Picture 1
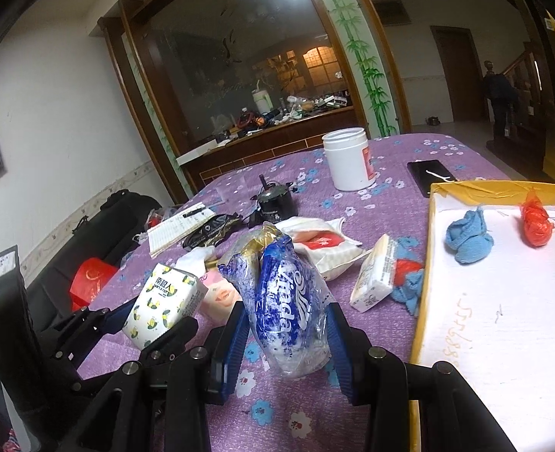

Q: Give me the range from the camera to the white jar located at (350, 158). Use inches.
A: Roughly 15.3 in
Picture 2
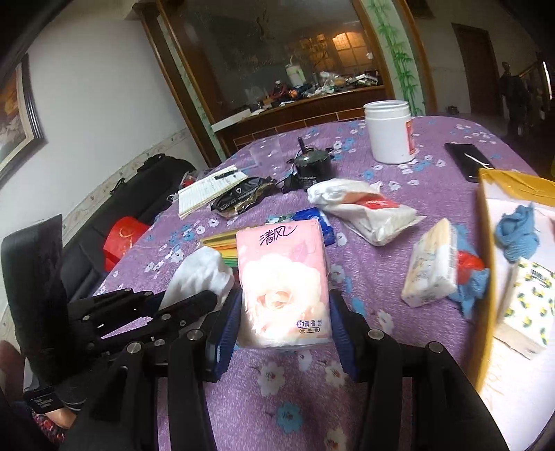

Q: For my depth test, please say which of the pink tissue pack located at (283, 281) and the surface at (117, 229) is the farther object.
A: The surface at (117, 229)
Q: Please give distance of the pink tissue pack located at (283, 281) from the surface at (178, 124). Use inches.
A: Roughly 80.3 in
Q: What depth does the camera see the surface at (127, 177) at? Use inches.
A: Roughly 48.2 in
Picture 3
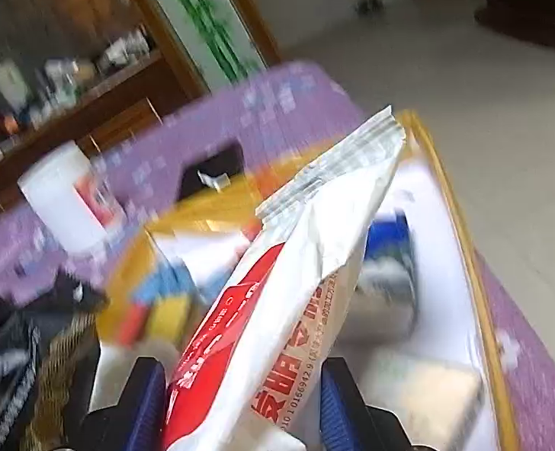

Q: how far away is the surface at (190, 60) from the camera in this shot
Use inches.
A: Roughly 52.8 in
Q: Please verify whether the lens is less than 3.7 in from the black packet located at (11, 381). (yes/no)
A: No
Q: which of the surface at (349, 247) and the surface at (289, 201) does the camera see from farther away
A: The surface at (289, 201)
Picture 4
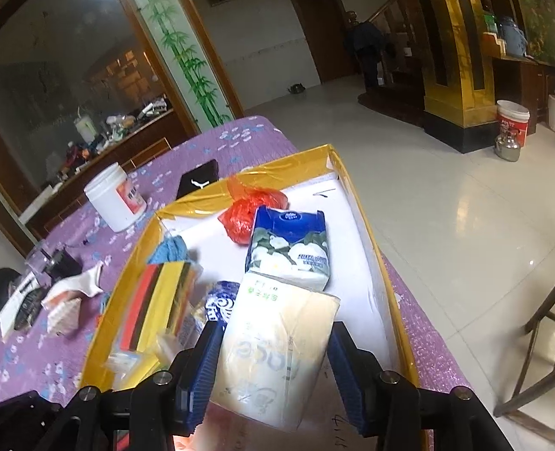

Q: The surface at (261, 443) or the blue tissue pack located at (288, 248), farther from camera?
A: The blue tissue pack located at (288, 248)
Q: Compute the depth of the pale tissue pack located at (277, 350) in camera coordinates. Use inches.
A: Roughly 4.0 in
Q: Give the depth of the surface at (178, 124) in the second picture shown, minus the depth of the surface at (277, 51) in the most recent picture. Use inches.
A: -87.8 in
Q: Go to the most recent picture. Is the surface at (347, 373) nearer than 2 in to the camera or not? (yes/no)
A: No
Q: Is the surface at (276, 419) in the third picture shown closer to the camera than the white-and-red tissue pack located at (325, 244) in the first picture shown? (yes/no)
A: Yes
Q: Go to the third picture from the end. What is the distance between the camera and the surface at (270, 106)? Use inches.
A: Roughly 47.2 in
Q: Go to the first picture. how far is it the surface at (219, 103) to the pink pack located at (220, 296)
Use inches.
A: Roughly 61.5 in
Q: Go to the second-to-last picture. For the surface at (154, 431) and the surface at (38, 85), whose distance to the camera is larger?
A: The surface at (38, 85)
